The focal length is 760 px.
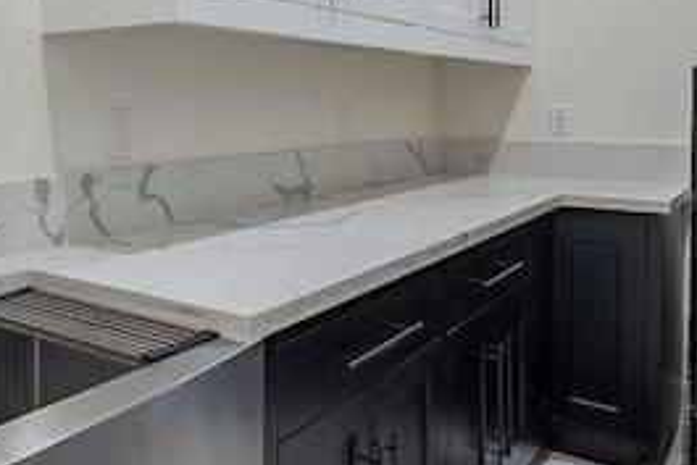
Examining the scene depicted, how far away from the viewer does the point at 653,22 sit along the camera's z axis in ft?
10.0

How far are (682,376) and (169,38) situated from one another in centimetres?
224

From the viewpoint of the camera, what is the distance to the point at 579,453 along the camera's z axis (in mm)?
2760

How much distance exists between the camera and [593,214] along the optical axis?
2568 millimetres

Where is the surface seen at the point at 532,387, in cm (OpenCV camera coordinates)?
(49, 43, 250)

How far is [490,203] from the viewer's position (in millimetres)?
2363

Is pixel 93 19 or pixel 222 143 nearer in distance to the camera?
pixel 93 19

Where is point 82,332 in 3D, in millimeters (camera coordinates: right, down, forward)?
(-391, 150, 1088)

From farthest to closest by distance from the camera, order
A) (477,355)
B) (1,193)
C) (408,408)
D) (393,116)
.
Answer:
(393,116) > (477,355) > (408,408) > (1,193)

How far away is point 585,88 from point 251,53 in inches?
61.5

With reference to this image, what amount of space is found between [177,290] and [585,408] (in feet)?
5.91

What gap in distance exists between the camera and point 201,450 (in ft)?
3.28

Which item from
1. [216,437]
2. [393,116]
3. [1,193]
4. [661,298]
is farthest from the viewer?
[393,116]

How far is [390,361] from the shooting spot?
5.01 feet

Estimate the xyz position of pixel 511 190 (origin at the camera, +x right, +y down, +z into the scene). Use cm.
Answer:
(50, -15, 272)

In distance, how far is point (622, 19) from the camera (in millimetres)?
3107

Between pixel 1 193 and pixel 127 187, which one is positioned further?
pixel 127 187

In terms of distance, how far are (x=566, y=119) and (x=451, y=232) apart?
161 cm

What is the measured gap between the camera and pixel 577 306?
8.61 feet

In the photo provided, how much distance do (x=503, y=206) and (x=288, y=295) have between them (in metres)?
1.22

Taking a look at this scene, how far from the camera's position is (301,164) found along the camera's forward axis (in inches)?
94.7

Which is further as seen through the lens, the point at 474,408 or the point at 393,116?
the point at 393,116

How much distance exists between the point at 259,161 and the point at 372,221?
1.37 feet
